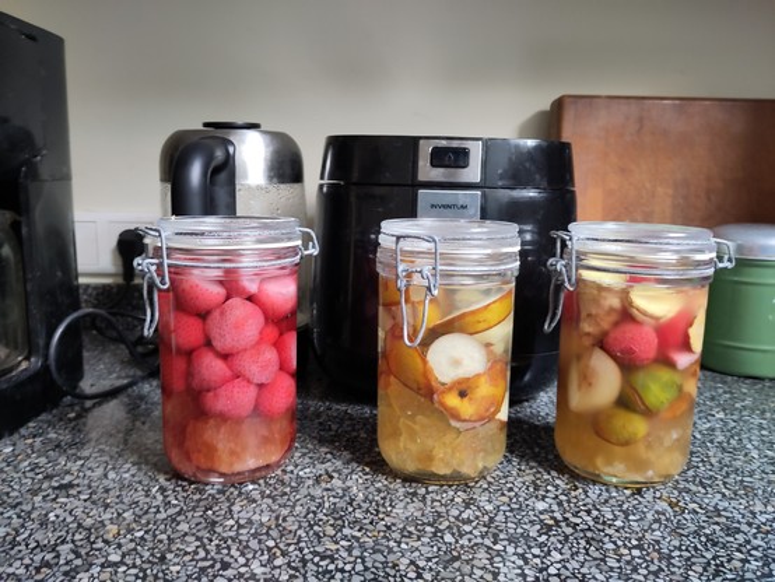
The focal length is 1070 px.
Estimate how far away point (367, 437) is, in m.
0.822
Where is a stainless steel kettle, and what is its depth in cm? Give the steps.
Pixel: (235, 178)
Opposite edges: (171, 135), (305, 225)
Apparent size = √((305 - 171)² + (225 - 135)²) = 161 px
Actual size ≈ 14.2 cm
Distance from the camera = focal length · actual size / apparent size = 1070 · 14.2 / 161 = 94.4 cm
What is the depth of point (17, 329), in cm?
84.4
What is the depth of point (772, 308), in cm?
95.6
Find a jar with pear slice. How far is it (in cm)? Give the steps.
Pixel: (631, 346)
Opposite edges: (617, 483), (640, 225)
Apparent size = √((640 - 617)² + (483 - 225)²) = 259 px
Actual size ≈ 17.9 cm
Distance from the camera = focal length · actual size / apparent size = 1070 · 17.9 / 259 = 73.9 cm
